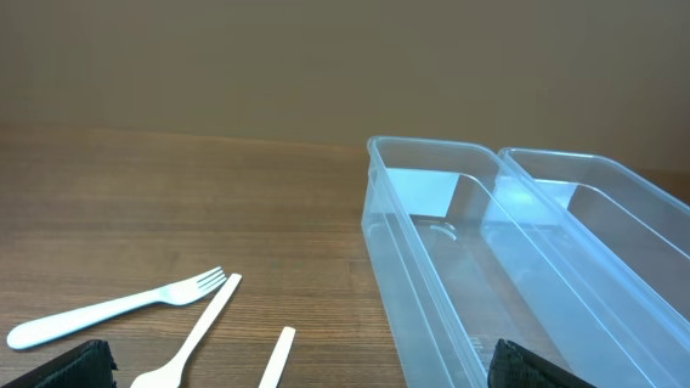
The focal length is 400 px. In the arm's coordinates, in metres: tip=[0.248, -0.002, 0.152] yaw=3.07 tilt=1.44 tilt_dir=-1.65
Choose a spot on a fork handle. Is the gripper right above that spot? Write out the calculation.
Fork handle: at (41, 330)
Spot straight below the gripper: below the image
Gap right in the image ≈ -0.174 m
Gap up in the image ≈ 0.129 m
Image right, in the arm's axes = (cos(yaw), sin(yaw)) = (cos(3.07), sin(3.07)) = (-0.997, 0.072)
Image up, in the arm's axes = (-sin(yaw), cos(yaw)) = (-0.072, -0.997)
Move = gap right × image right + gap up × image up = -0.174 × (-0.997, 0.072) + 0.129 × (-0.072, -0.997) = (0.164, -0.141) m
Target = tip + move = (0.248, -0.002) + (0.164, -0.141) = (0.412, -0.143) m
Distance to move = √(0.164² + (-0.141)²) = 0.216 m
Lined up (within 0.02 m)? 0.216 ≥ 0.02, so no
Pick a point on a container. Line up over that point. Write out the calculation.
Container: at (495, 271)
Spot straight below the gripper: below the image
Gap right in the image ≈ 0.211 m
Gap up in the image ≈ 0.243 m
Image right, in the arm's axes = (cos(yaw), sin(yaw)) = (cos(3.07), sin(3.07)) = (-0.997, 0.072)
Image up, in the arm's axes = (-sin(yaw), cos(yaw)) = (-0.072, -0.997)
Move = gap right × image right + gap up × image up = 0.211 × (-0.997, 0.072) + 0.243 × (-0.072, -0.997) = (-0.228, -0.227) m
Target = tip + move = (0.248, -0.002) + (-0.228, -0.227) = (0.020, -0.229) m
Distance to move = √((-0.228)² + (-0.227)²) = 0.322 m
Lined up already (within 0.02 m)? 0.322 ≥ 0.02, so no
